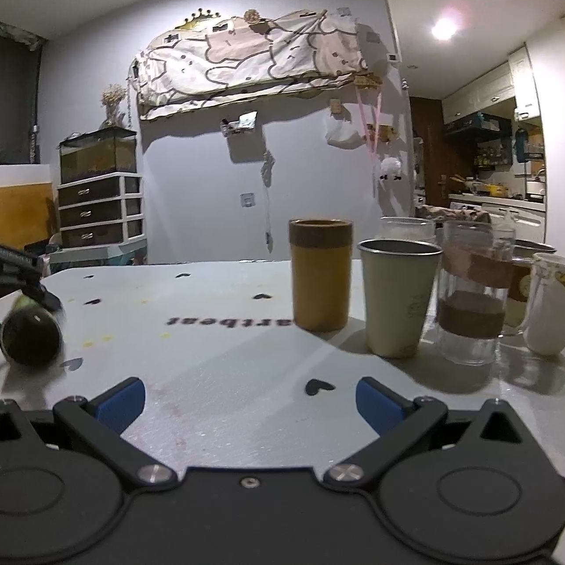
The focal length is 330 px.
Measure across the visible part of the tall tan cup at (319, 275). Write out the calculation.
Actual size: about 6.3 cm
Edges: (292, 275), (350, 275)
Apparent size = 350 - 292 = 58 px
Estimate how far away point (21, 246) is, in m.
1.184
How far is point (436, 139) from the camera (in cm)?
267.3
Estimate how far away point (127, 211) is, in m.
1.183
